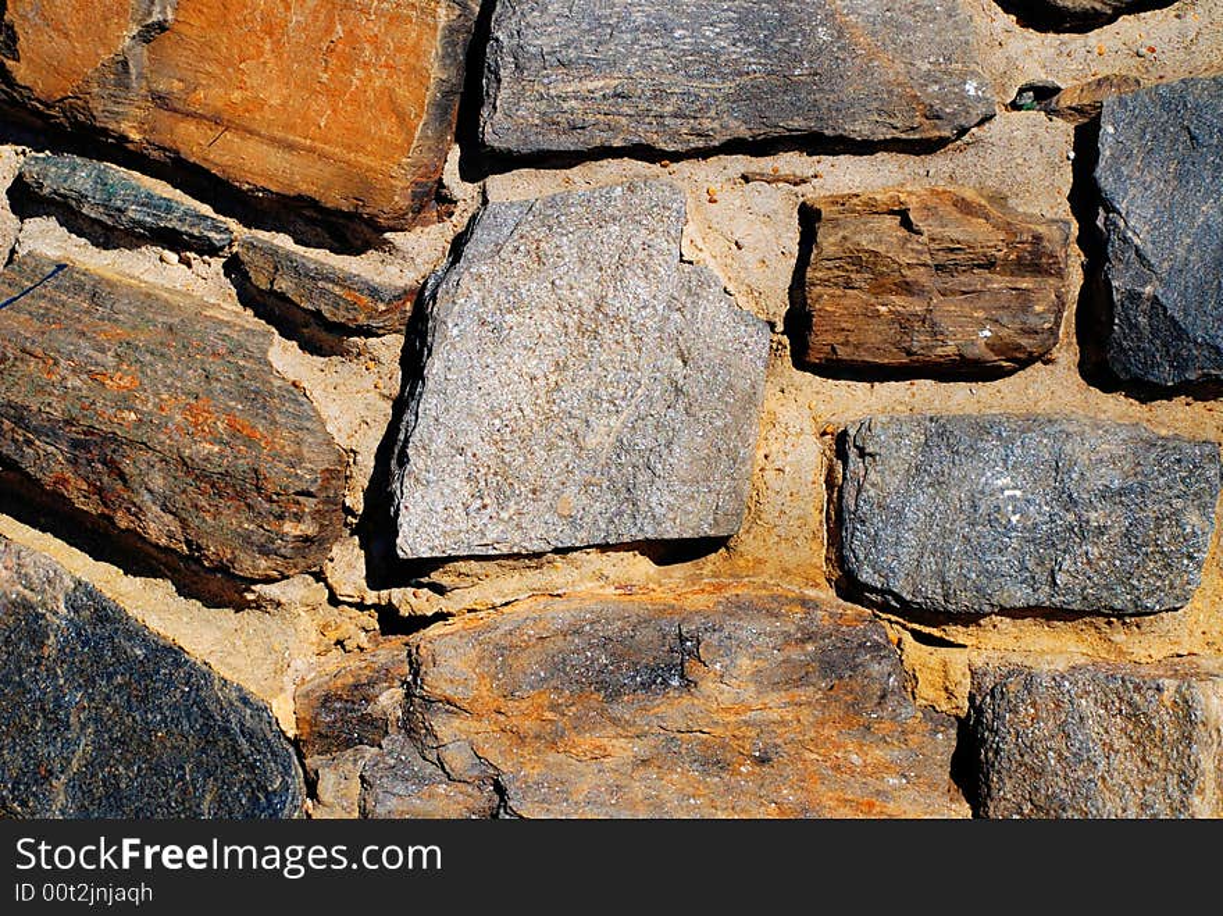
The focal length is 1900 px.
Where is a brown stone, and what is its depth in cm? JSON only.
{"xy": [662, 713], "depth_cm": 109.4}
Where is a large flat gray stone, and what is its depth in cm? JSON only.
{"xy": [577, 385], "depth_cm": 110.5}
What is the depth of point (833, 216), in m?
1.119
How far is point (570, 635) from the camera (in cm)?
110.6
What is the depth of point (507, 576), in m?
1.125
